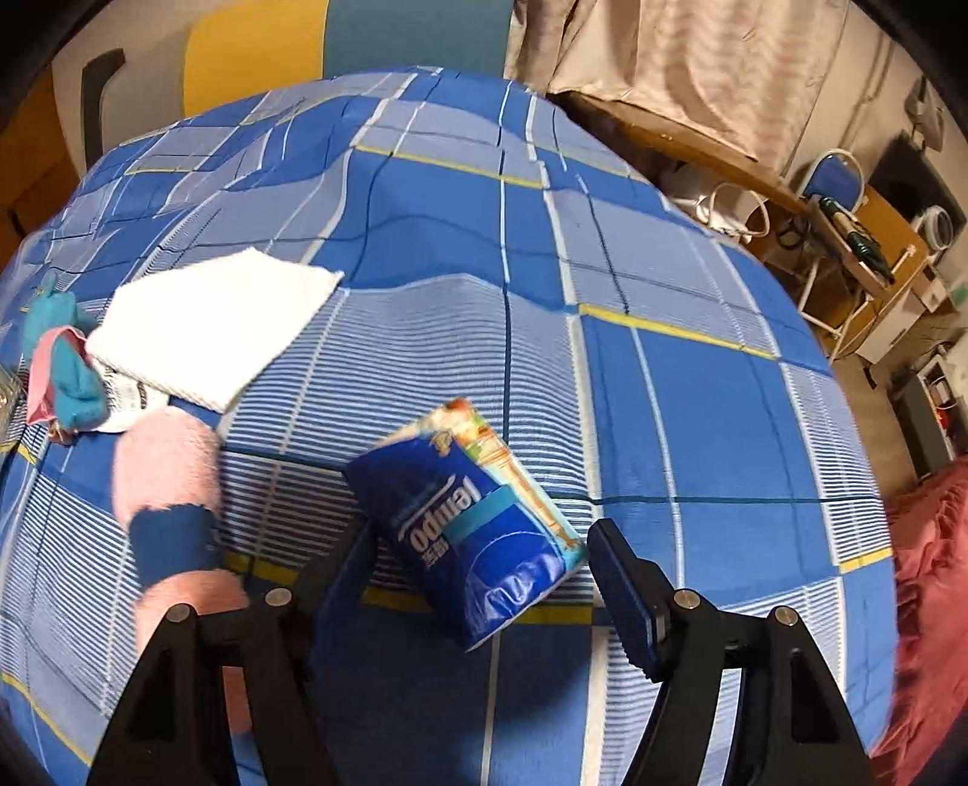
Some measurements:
1. To grasp the blue tissue pack, what opening width is needed? I need it in millimeters.
~50 millimetres
2. Please tell me the depth of the roll as seen from the camera. I need it in millimeters.
~93 millimetres
3. How far into the scene is the blue tissue pack, counting from the camera? I need it in millimeters.
~111 millimetres
